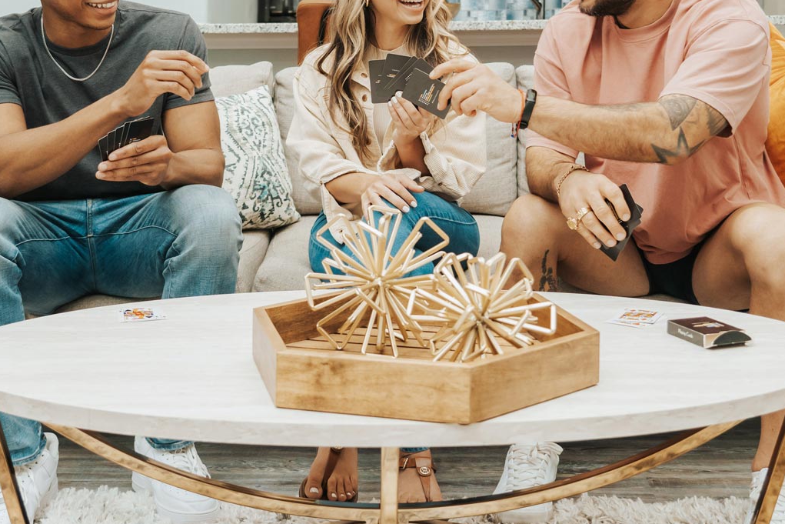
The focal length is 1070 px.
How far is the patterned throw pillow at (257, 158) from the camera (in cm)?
252.5
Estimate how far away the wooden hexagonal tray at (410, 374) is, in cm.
98.6
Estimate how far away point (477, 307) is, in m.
1.078
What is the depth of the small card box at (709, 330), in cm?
124.1
